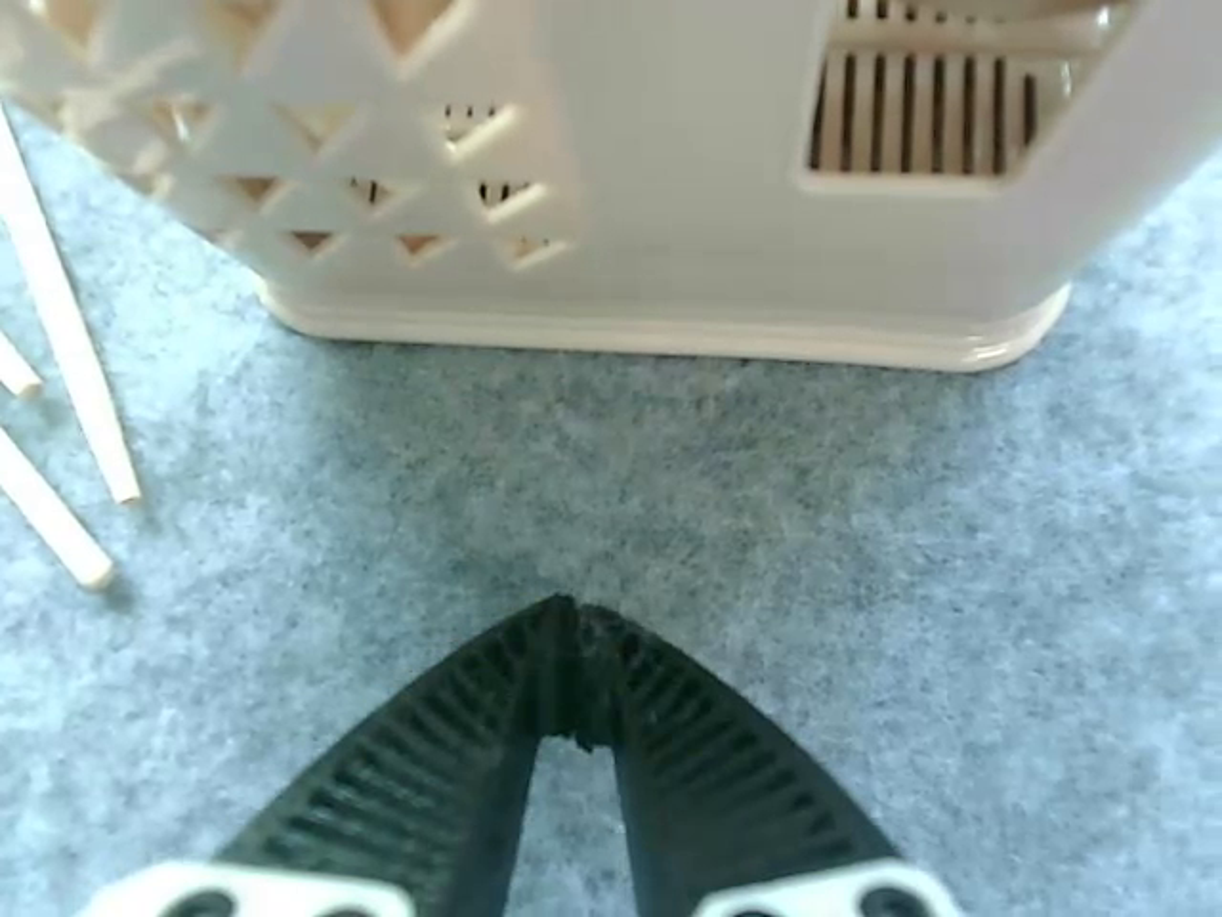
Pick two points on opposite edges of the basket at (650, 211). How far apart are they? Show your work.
Real span ≈ 12.4 cm
Edges: (128, 185), (1177, 185)
Span in the image = 1177 - 128 = 1049 px
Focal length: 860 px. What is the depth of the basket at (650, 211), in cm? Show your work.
Depth = focal length · real span / span in the image = 860 · 12.4 / 1049 = 10.2 cm
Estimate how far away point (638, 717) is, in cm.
10.2
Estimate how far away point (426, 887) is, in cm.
7.6
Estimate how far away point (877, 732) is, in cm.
13.5
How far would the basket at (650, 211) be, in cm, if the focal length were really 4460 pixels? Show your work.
Depth = focal length · real span / span in the image = 4460 · 12.4 / 1049 = 52.7 cm
